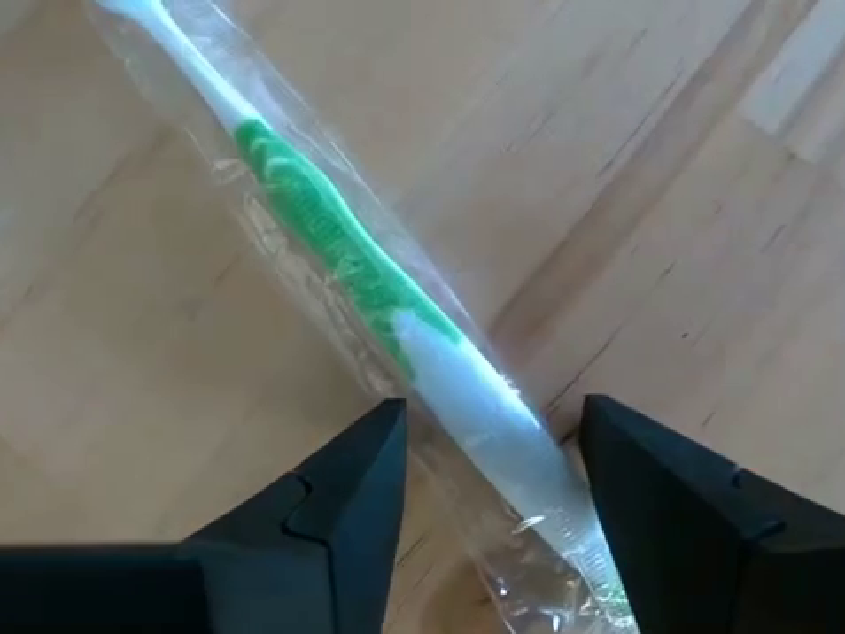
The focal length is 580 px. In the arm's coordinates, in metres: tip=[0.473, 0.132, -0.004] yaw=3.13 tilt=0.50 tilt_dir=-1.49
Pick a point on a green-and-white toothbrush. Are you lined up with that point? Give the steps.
Green-and-white toothbrush: pixel (342, 250)
Going straight down, the gripper lands at: (506, 415)
Gap right in the picture ≈ -0.027 m
Gap up in the picture ≈ 0.027 m
Picture right, in the arm's axes = (cos(yaw), sin(yaw)) = (cos(3.13), sin(3.13)) = (-1.000, 0.012)
Picture up, in the arm's axes = (-sin(yaw), cos(yaw)) = (-0.012, -1.000)
Move = gap right × picture right + gap up × picture up = -0.027 × (-1.000, 0.012) + 0.027 × (-0.012, -1.000) = (0.027, -0.027) m
New position = tip + move = (0.473, 0.132) + (0.027, -0.027) = (0.500, 0.105) m
Length of the move = √(0.027² + (-0.027)²) = 0.038 m
Lined up (within 0.02 m)? 0.038 ≥ 0.02, so no
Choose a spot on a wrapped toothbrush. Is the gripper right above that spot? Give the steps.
Wrapped toothbrush: pixel (378, 328)
Going straight down, the gripper lands at: (506, 415)
Gap right in the picture ≈ -0.021 m
Gap up in the picture ≈ 0.015 m
Picture right, in the arm's axes = (cos(yaw), sin(yaw)) = (cos(3.13), sin(3.13)) = (-1.000, 0.012)
Picture up, in the arm's axes = (-sin(yaw), cos(yaw)) = (-0.012, -1.000)
Move = gap right × picture right + gap up × picture up = -0.021 × (-1.000, 0.012) + 0.015 × (-0.012, -1.000) = (0.021, -0.015) m
New position = tip + move = (0.473, 0.132) + (0.021, -0.015) = (0.494, 0.117) m
Length of the move = √(0.021² + (-0.015)²) = 0.026 m
Lined up (within 0.02 m)? 0.026 ≥ 0.02, so no
